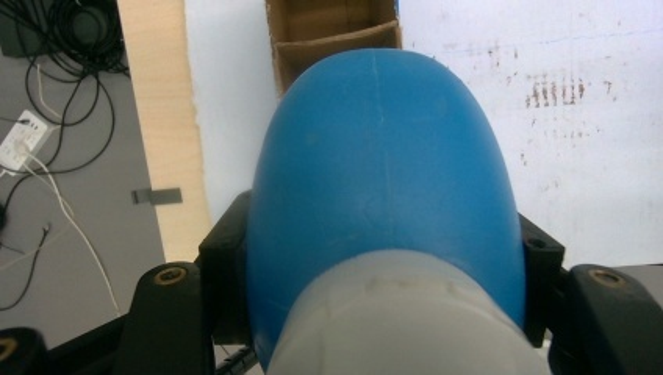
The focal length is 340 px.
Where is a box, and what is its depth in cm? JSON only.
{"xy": [318, 27], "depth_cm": 41.4}
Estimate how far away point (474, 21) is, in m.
0.411
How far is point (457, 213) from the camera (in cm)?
7.1
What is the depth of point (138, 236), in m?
1.190
